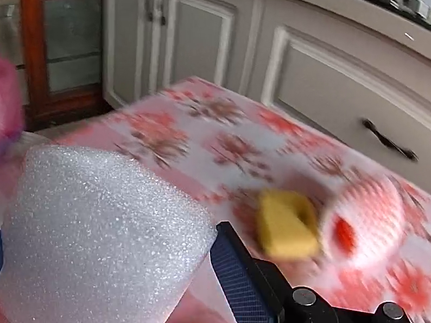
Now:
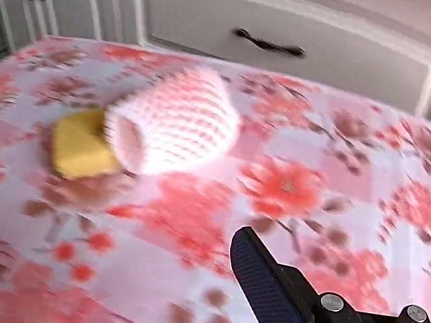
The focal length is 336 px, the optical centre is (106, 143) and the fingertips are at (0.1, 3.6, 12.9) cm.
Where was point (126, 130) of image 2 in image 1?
[341, 229]
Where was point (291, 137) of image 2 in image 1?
[415, 244]
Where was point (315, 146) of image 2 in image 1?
[430, 255]
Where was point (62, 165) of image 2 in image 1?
[275, 247]
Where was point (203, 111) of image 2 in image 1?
[390, 223]
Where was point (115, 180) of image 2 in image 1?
[306, 265]
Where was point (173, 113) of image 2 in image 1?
[376, 222]
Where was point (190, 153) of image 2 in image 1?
[373, 255]
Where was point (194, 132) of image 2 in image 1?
[381, 239]
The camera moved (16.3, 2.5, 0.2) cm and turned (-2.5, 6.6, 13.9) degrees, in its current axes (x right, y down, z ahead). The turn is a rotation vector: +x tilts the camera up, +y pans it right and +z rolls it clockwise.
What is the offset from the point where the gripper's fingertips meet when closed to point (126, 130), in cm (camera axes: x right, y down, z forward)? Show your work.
In image 1: (341, 229)
Lens distortion: too large to triangulate
Depth by eye: about 24.2 cm
Right of the camera = (x - centre x) * depth / focal length = (126 - 106) * 24.2 / 336 = 1.4 cm
Down from the camera = (y - centre y) * depth / focal length = (130 - 143) * 24.2 / 336 = -0.9 cm
From the fingertips = (right, down, depth) - fingertips = (1.4, -0.9, 24.2) - (0.1, 3.6, 12.9) = (1.3, -4.5, 11.3) cm
Between the fingers? no
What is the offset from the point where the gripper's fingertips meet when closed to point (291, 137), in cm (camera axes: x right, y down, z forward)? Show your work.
In image 1: (415, 244)
Lens distortion: too large to triangulate
Depth by eye: about 28.7 cm
Right of the camera: about 17.7 cm
Down from the camera: about -0.6 cm
From the fingertips = (right, down, depth) - fingertips = (17.7, -0.6, 28.7) - (0.1, 3.6, 12.9) = (17.6, -4.2, 15.8) cm
Between the fingers? no
